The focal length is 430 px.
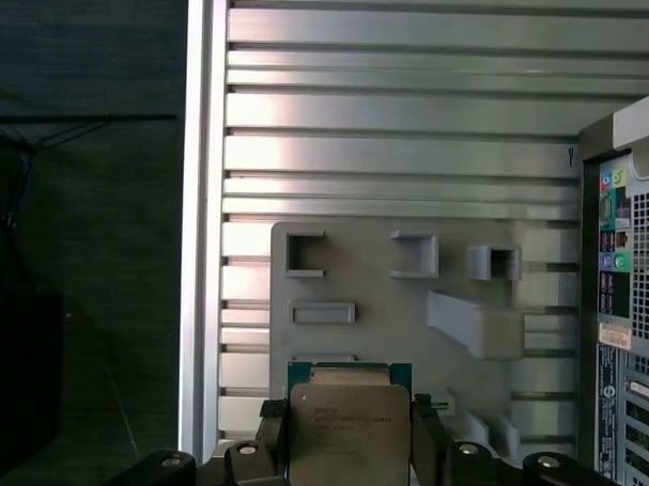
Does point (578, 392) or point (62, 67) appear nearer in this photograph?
point (578, 392)

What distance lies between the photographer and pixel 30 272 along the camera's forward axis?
123.8cm

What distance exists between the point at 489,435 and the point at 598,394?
11.0 cm

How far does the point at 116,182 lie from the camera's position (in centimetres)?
125.7

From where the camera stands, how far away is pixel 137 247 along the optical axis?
1.246 metres

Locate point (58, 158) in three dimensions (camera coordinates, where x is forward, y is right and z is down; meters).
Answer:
(1.257, -0.795, -0.252)

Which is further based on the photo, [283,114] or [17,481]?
[17,481]

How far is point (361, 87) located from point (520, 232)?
0.199m

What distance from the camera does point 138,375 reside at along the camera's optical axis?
1223 mm

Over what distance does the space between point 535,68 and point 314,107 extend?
0.209 metres

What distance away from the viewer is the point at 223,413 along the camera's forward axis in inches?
15.12

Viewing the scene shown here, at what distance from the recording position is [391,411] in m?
0.149

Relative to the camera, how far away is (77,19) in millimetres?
1286

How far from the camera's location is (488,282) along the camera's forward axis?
1.257 ft

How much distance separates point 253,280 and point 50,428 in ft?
3.854

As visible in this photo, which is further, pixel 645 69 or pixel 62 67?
pixel 62 67

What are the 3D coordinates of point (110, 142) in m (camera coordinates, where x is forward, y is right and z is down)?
(1.262, -0.639, -0.300)

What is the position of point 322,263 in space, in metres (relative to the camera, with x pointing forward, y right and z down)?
(0.383, -0.002, 0.018)

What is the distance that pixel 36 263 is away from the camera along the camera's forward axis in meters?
1.240

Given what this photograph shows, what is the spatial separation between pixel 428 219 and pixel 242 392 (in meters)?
0.234

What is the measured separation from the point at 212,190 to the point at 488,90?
27.2cm
